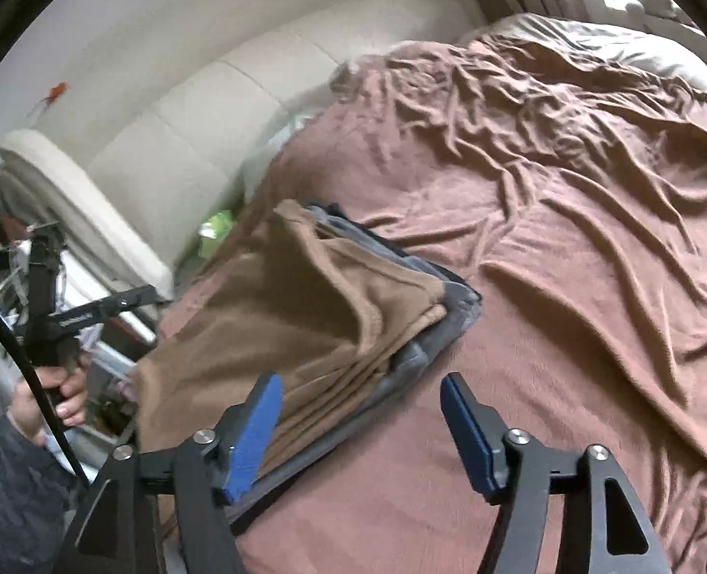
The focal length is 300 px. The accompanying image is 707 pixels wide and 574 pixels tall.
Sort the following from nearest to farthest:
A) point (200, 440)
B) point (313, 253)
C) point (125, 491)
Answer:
point (125, 491)
point (200, 440)
point (313, 253)

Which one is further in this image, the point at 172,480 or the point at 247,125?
the point at 247,125

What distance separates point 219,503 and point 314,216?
32.4 centimetres

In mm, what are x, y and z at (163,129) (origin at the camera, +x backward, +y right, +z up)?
(-732, -577, 488)

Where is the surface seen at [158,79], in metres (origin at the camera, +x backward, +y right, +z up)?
(-0.687, -0.624, 0.677)

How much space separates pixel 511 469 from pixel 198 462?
0.08 metres

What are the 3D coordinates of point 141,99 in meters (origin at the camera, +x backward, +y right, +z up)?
(-0.676, -0.663, 0.600)

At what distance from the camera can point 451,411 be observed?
0.312 ft

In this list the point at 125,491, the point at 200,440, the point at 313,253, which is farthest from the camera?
the point at 313,253

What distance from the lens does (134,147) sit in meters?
0.70

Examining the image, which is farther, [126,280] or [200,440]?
[126,280]

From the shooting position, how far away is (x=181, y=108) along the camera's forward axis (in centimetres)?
74.8

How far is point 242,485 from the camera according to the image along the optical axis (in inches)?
2.60

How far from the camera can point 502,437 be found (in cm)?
7.2

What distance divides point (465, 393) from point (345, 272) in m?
0.18

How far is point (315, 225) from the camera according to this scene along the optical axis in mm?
337

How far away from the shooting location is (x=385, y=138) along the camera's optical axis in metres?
0.40

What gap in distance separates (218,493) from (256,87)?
2.915 feet

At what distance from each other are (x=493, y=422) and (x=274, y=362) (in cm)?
18.3

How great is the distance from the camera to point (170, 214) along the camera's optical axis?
69.3 centimetres

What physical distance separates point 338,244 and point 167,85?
3.091ft

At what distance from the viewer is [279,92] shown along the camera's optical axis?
65.8 centimetres

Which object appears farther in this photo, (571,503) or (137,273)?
(137,273)
